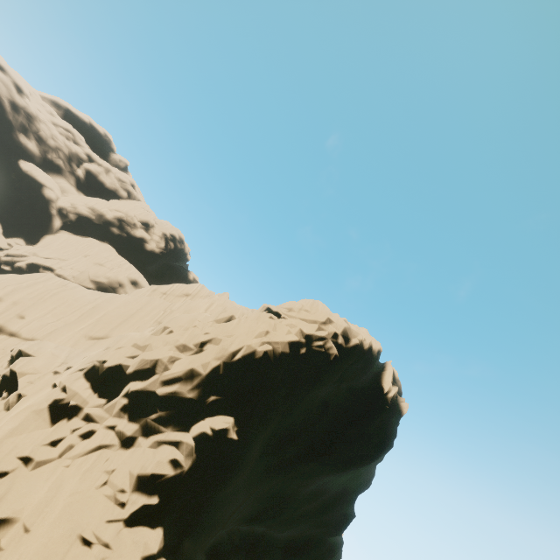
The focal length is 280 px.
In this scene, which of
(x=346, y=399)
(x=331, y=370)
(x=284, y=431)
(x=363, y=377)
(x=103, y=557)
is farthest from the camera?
(x=363, y=377)

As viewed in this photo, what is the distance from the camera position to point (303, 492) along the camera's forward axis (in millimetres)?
19078

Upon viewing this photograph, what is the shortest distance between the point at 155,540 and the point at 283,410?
817 centimetres

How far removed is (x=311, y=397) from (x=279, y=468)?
15.0ft

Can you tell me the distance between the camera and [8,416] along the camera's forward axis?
1448 cm

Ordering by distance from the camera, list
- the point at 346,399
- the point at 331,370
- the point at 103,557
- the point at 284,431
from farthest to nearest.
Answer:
the point at 346,399 > the point at 331,370 > the point at 284,431 > the point at 103,557

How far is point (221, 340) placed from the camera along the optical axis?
1709 centimetres

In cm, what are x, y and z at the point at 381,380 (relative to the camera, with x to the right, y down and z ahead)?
(786, 772, 2158)

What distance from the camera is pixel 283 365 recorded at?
54.9 feet

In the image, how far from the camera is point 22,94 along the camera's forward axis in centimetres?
7938

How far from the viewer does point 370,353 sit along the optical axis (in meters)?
21.4

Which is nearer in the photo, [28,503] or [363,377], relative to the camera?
[28,503]

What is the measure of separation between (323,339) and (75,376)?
1547 centimetres

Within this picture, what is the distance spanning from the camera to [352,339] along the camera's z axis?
20.2 metres

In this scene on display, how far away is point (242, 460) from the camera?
14477mm

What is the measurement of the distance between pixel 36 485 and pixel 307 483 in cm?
1462

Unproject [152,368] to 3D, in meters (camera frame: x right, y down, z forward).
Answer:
(-7.34, 5.12, 16.14)

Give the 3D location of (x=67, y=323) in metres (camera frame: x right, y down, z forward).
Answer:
(-19.11, 3.90, 25.22)

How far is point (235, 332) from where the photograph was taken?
1791 cm

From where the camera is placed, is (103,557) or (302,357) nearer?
(103,557)

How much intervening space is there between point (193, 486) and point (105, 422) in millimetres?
6059

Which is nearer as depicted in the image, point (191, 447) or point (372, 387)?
point (191, 447)

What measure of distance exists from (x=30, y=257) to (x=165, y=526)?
74.2m
